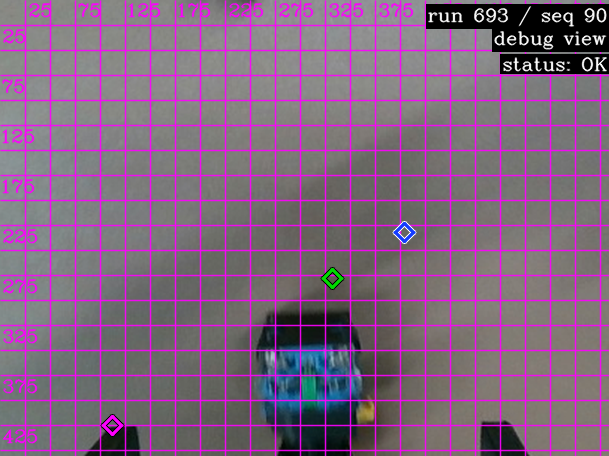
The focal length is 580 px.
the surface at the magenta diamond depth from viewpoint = 9.4 inches
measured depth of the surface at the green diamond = 8.6 inches
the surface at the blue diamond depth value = 8.3 inches
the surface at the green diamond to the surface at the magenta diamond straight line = 4.2 inches
